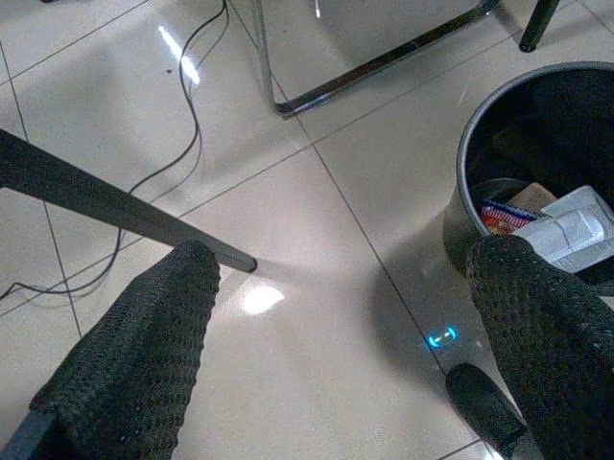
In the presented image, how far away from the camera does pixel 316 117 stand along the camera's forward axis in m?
0.789

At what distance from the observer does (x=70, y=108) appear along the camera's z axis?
0.912m

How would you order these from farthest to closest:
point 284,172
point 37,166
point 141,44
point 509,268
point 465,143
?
point 141,44, point 284,172, point 465,143, point 37,166, point 509,268

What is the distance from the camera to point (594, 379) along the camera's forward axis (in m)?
0.063

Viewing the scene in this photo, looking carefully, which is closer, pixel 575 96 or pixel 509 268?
pixel 509 268

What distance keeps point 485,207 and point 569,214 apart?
0.126m

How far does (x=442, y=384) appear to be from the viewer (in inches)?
24.71

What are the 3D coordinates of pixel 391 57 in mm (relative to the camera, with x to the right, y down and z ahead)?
(162, -347, 783)

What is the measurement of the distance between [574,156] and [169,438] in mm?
661

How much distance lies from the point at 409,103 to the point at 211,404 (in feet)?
2.199

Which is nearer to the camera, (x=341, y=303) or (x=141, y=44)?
(x=341, y=303)

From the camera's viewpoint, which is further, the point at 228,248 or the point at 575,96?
the point at 228,248

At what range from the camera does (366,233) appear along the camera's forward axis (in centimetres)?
71.2

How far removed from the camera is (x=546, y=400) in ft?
0.233

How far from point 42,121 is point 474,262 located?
3.592 feet

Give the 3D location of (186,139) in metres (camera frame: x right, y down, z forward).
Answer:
(-0.268, -0.194, 0.832)

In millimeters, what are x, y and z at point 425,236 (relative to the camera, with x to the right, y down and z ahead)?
(202, 12, 691)

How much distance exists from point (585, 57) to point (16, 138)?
0.888m

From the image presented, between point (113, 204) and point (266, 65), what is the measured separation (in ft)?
1.492

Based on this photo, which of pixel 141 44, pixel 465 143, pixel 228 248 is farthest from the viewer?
pixel 141 44

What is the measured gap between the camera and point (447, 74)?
0.763 m

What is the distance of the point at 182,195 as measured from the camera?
2.624ft

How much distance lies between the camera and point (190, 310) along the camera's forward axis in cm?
8.2
